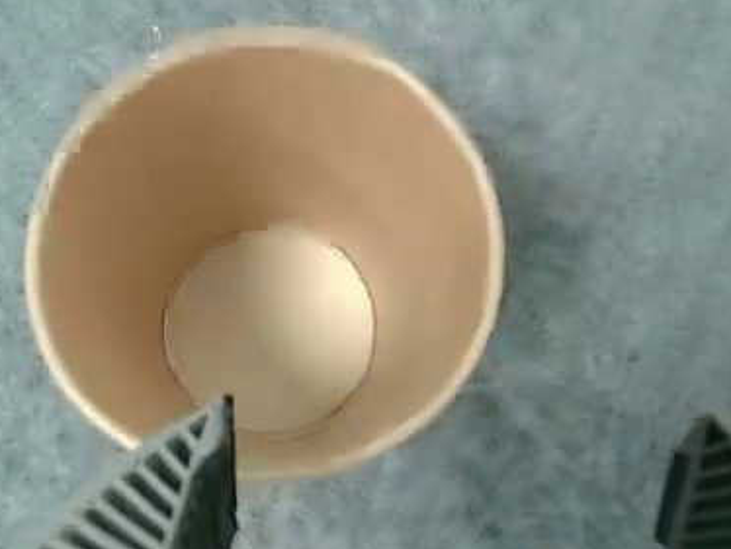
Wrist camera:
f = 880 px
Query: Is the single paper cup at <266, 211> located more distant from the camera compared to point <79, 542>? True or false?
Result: True.
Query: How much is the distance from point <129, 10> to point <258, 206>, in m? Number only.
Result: 0.071
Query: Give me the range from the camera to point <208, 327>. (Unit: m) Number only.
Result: 0.217
